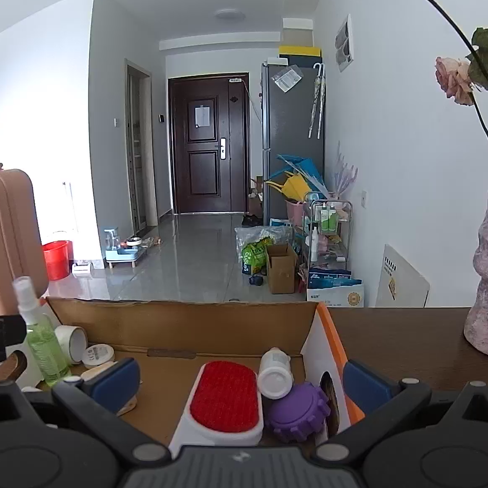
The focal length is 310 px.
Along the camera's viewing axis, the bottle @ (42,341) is 251 mm out.
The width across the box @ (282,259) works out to 189 mm.
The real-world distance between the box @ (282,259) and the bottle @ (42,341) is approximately 1910 mm.
